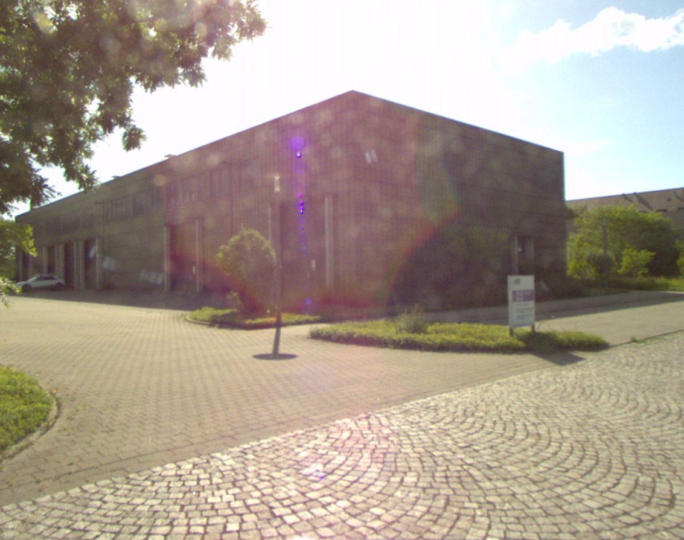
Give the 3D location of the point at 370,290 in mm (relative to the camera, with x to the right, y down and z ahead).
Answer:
(1198, 908, 24881)

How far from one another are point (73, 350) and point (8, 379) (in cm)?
366

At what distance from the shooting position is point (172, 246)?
40.9 meters

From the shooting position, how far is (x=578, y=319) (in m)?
17.4

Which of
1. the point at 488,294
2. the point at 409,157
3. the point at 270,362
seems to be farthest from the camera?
the point at 409,157

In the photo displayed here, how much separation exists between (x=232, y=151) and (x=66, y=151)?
102 ft

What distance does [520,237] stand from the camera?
126 ft

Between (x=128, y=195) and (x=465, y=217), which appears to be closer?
(x=465, y=217)

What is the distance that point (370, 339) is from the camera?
36.6ft

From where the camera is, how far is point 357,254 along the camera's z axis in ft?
96.8

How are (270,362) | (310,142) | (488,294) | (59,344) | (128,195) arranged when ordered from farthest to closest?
(128,195) → (310,142) → (488,294) → (59,344) → (270,362)

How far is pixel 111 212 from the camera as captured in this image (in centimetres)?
4999

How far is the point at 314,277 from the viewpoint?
2978 cm

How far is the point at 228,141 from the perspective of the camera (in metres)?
35.3

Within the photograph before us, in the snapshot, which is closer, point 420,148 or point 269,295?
point 269,295

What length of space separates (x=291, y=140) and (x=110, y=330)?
18.5 metres

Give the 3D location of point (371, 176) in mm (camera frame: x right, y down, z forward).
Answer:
(1383, -4729, 27875)

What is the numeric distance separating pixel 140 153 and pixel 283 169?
26.3 m

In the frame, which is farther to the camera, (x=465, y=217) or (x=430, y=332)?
(x=465, y=217)

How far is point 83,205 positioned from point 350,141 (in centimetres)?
2282

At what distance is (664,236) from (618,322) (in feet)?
126

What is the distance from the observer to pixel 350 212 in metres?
27.4

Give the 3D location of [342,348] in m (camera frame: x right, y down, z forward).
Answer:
(-0.03, 1.60, 11.33)
